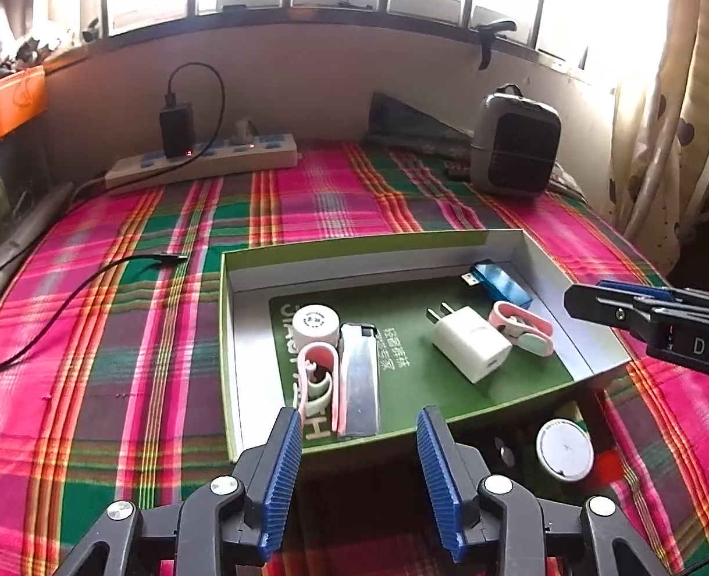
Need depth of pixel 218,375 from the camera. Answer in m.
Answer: It's about 0.194 metres away.
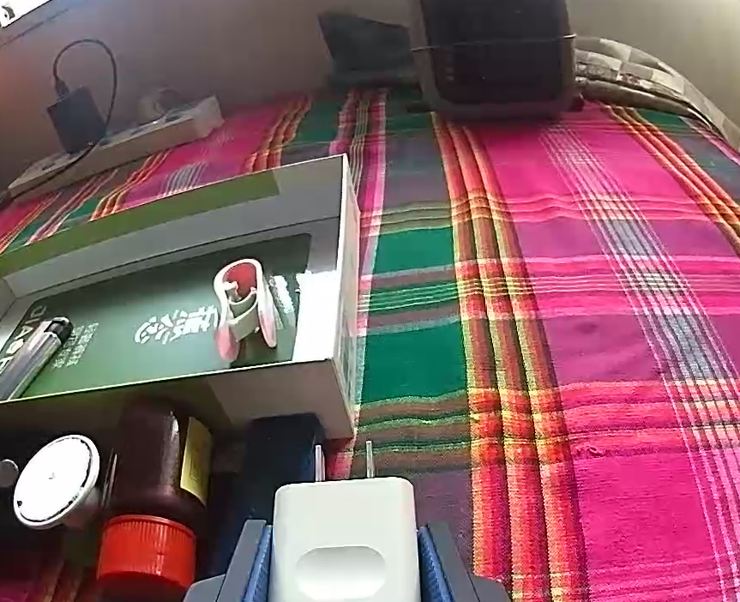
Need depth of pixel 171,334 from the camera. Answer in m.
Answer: It's about 0.225 metres away.
